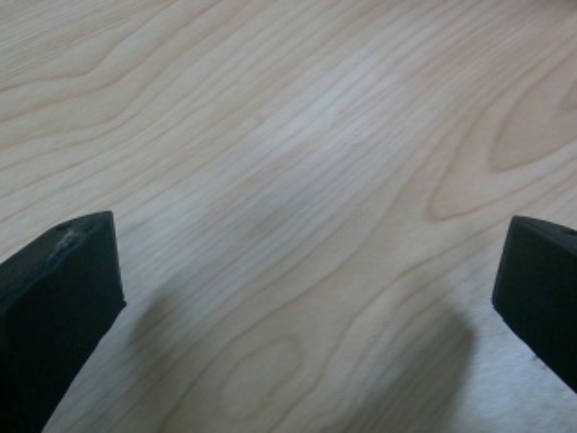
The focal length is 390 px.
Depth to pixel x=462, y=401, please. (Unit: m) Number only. 0.097
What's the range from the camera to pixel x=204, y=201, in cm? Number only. 11.8
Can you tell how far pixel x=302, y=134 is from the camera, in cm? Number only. 12.9
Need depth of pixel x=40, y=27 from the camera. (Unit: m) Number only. 0.147
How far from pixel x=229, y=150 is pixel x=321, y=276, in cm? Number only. 5.0
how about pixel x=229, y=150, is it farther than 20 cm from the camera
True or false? False.
